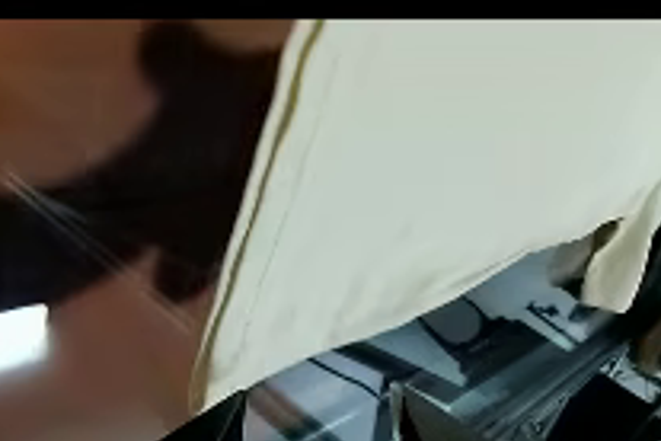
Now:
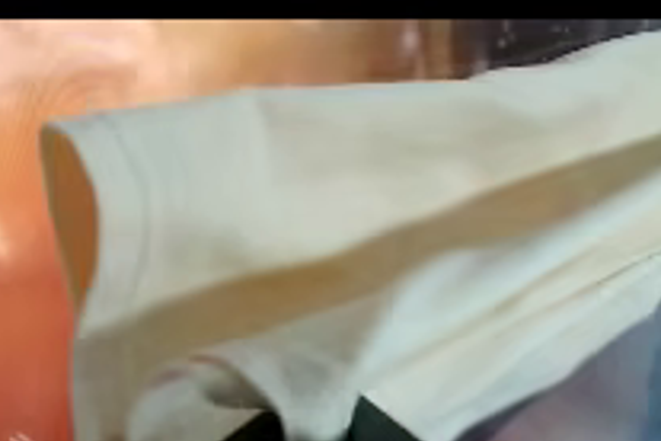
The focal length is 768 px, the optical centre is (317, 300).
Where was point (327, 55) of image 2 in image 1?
out of view
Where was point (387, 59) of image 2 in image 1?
out of view
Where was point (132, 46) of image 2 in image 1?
out of view
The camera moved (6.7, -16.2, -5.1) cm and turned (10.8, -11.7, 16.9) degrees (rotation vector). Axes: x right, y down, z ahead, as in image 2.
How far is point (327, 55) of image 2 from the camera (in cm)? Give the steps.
Same point in image 1: out of view, so can't triangulate
Depth by eye ≈ 29.3 cm
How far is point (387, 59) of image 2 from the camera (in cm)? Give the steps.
Same point in image 1: out of view, so can't triangulate
Depth by eye ≈ 31.6 cm
